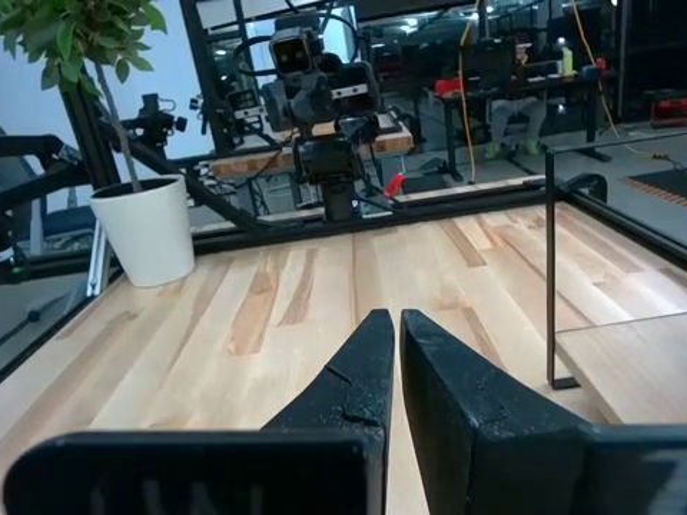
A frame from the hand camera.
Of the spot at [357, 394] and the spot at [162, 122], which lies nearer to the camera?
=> the spot at [357, 394]
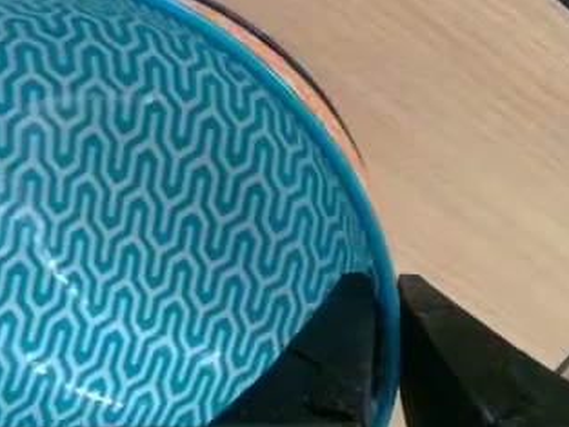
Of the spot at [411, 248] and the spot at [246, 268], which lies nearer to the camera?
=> the spot at [246, 268]
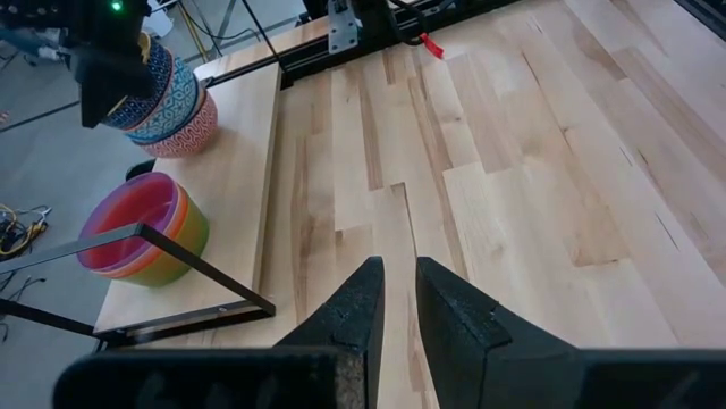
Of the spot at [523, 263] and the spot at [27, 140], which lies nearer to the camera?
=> the spot at [523, 263]
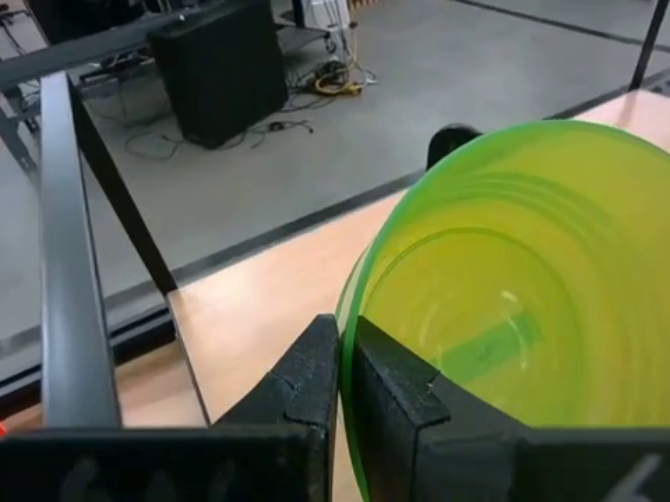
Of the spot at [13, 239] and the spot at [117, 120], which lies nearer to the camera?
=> the spot at [13, 239]
